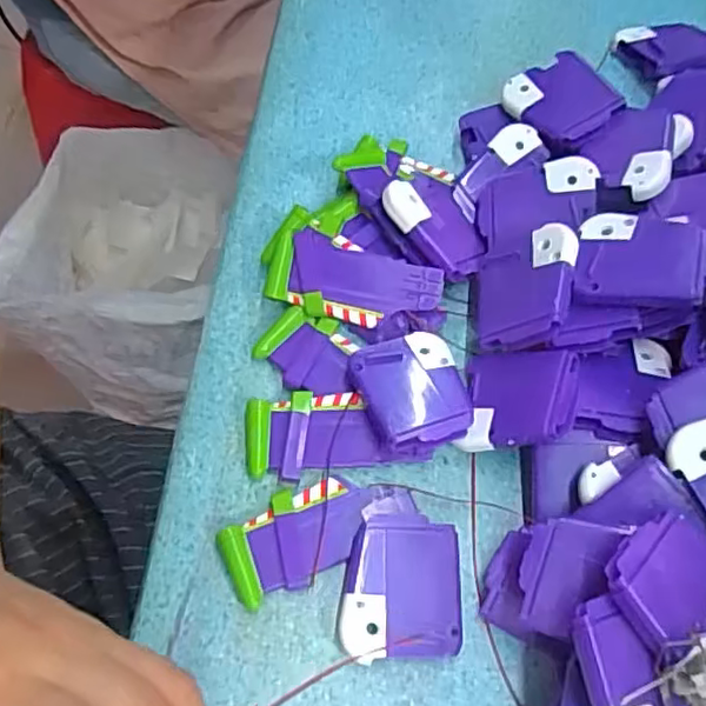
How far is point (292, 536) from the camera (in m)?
0.33
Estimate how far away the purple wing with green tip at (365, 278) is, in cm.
37.6
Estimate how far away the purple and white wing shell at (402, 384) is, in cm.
35.2
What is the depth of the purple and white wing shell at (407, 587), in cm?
32.3
